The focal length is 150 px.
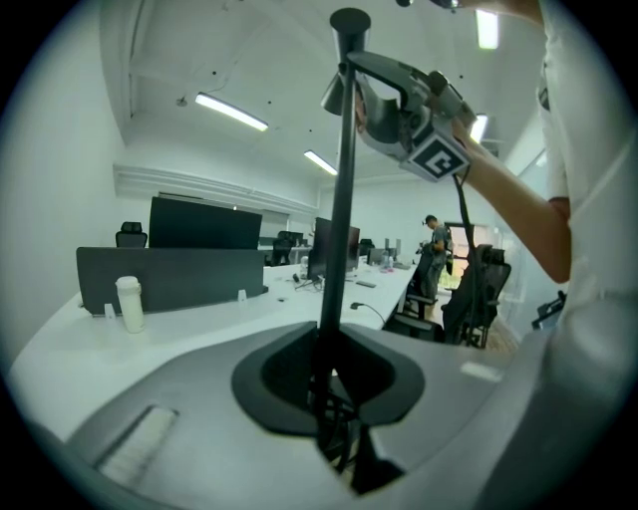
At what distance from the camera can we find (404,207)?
3.721 m

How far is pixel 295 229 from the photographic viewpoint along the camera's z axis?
16.363 feet

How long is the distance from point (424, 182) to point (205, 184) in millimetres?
5343

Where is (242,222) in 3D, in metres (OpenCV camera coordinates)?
(-0.476, -0.184, 0.863)

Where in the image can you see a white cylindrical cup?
(129, 303)

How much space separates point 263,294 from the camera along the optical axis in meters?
0.838

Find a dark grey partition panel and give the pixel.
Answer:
(175, 277)

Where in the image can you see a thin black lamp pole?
(340,199)

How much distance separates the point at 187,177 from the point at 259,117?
1.890 m

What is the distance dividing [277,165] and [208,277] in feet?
14.484

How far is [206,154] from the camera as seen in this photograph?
255.8 centimetres

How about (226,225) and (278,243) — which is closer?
(226,225)

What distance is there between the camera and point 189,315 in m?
0.475

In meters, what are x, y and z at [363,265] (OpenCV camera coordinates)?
(0.636, 0.194, 2.135)

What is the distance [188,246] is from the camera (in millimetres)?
632

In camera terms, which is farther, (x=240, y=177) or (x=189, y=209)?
(x=240, y=177)

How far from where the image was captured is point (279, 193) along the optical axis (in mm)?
4241

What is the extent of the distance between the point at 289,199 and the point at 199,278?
400.9 cm

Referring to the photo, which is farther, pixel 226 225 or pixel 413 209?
pixel 413 209

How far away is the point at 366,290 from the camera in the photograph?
41.15 inches
